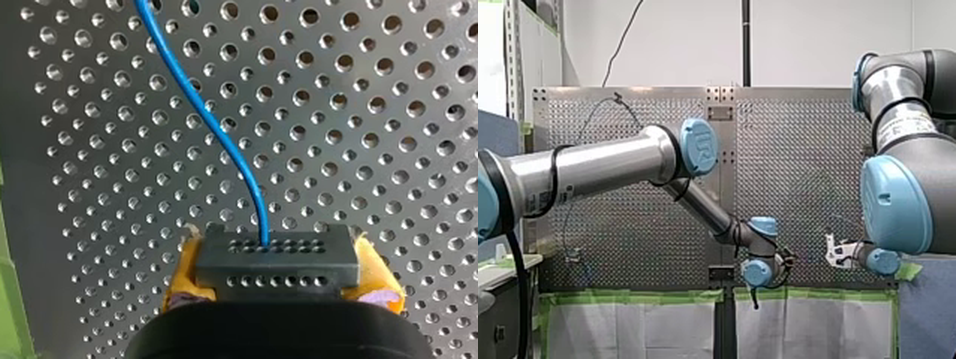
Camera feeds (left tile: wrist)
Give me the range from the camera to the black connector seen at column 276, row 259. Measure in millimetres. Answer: 121
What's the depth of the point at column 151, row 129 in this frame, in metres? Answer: 0.269
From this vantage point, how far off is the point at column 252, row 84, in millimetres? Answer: 245
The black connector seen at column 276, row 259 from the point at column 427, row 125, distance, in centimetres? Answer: 15.5
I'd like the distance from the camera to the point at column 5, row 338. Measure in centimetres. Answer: 38.4
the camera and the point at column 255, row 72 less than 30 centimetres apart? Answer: Yes
